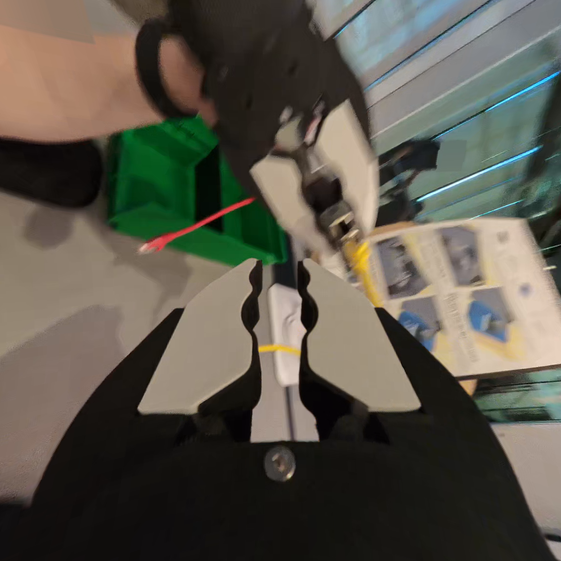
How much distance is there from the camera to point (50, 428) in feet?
0.870

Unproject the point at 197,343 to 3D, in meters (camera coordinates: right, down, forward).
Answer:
(-0.025, 0.019, 0.082)

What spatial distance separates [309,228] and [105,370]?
29.4cm

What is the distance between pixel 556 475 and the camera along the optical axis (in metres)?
2.737

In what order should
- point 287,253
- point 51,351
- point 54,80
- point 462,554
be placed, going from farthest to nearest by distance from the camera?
1. point 287,253
2. point 51,351
3. point 54,80
4. point 462,554

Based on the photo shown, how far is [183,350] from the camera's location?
8.0cm

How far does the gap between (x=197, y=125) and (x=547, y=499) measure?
4472 millimetres

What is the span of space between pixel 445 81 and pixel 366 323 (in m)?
3.746

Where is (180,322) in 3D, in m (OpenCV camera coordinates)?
(-0.033, 0.014, 0.090)

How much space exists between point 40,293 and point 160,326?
295 millimetres

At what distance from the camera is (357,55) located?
8.918 feet

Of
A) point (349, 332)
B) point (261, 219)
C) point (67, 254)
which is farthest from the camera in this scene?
point (261, 219)

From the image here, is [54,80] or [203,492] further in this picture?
[54,80]

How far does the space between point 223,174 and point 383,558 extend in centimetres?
59.9

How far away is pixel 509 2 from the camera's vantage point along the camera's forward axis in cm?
236.0

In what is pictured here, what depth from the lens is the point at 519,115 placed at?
365.0cm

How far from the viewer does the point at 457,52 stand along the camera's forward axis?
2680 millimetres

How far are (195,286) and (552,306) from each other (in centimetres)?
65.2

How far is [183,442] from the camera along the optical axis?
63mm

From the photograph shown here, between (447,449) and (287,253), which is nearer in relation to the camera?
(447,449)

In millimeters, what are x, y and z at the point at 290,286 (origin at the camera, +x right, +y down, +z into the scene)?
(28, 14, 715)

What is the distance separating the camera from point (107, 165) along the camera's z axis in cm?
38.8

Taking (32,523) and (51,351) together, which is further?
(51,351)
